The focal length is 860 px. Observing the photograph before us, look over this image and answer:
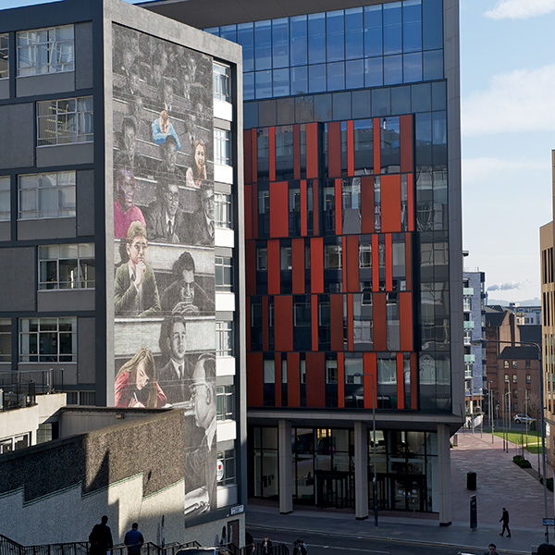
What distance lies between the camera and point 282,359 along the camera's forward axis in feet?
206

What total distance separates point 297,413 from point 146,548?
3577 cm

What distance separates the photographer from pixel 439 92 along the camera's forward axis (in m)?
59.2

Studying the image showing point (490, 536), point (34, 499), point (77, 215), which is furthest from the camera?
point (490, 536)

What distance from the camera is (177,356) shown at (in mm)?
43938

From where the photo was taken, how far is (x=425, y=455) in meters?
60.8

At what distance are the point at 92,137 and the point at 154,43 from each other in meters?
6.53

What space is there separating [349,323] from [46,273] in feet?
86.4

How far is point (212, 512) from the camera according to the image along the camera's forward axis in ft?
148

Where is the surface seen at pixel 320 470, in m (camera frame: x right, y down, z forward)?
(3.17, 14.20, 63.53)

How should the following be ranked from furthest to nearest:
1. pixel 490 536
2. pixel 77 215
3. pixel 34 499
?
pixel 490 536, pixel 77 215, pixel 34 499

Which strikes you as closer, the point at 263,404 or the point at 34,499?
the point at 34,499

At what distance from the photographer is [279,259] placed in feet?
207

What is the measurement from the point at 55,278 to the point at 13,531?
20190 mm

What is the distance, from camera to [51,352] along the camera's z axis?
39844 millimetres

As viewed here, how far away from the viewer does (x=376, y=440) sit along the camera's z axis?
61.9 meters

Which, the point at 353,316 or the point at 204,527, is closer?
the point at 204,527

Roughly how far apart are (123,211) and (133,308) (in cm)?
462

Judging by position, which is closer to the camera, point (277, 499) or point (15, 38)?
point (15, 38)

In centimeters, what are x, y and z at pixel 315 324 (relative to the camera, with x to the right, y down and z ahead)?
(275, 335, 6188)

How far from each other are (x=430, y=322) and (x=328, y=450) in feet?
41.0

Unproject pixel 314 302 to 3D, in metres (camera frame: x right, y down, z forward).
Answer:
(2.62, 1.76, 61.91)

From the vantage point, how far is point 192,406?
147ft
